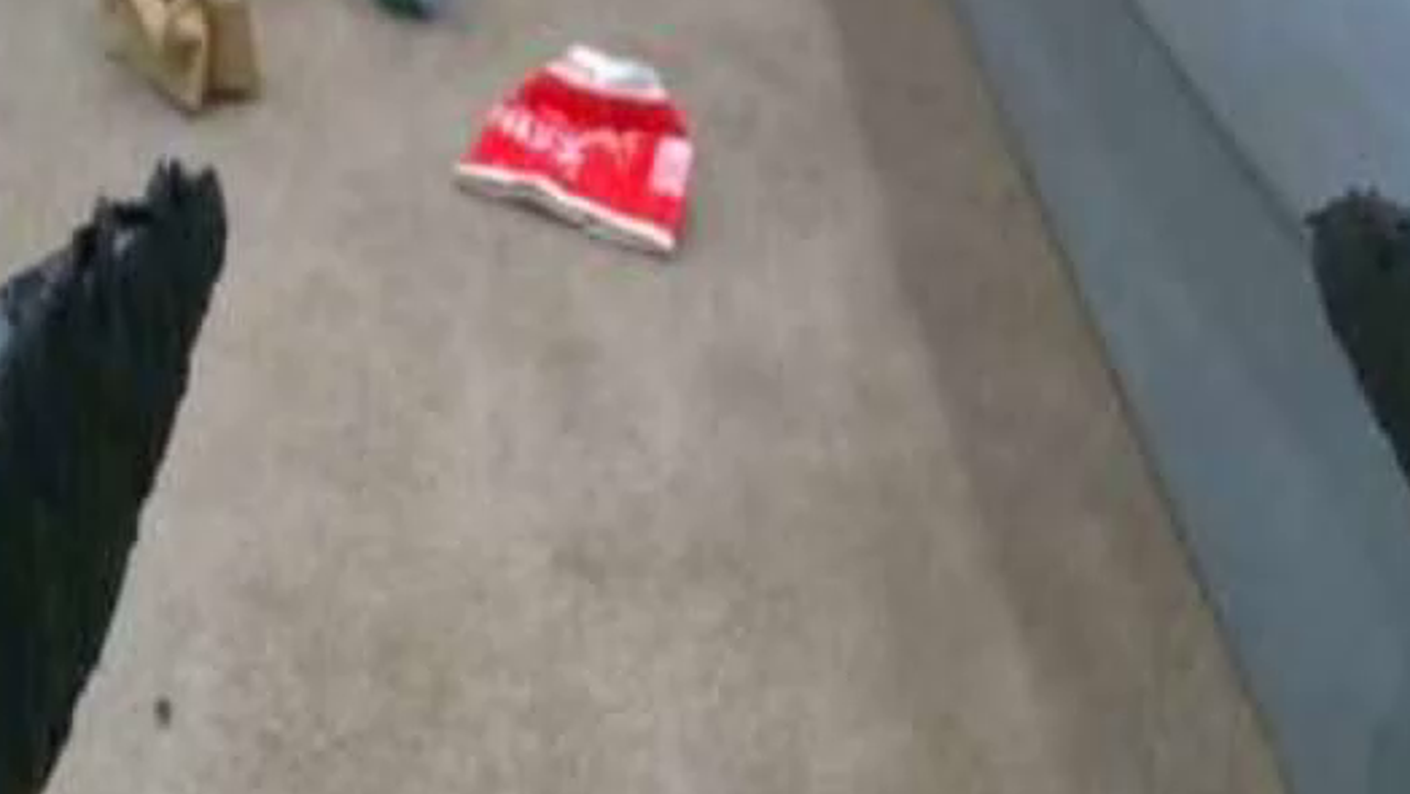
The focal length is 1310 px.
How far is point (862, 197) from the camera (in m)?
0.983
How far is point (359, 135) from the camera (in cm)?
98.5
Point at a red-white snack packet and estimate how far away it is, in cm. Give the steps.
Location: (587, 141)
Edges: (497, 105), (689, 175)
Span in pixels = √((689 - 497)² + (175 - 105)²) = 204 px
Physical span ≈ 15.0 cm
Distance from the camera = focal length × physical span / span in pixels = 1310 × 15.0 / 204 = 96.3 cm
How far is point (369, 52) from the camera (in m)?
1.090
